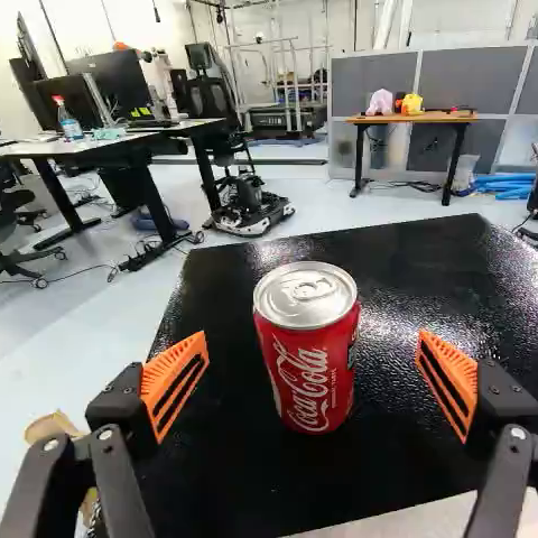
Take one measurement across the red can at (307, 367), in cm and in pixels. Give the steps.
Real span ~ 11.4 cm
Edge pixels: (307, 261), (307, 433)
Span in pixels = 433 - 261 = 172 px
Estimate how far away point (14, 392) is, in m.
1.111
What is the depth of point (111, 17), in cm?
515.0
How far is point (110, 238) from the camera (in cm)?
227.4
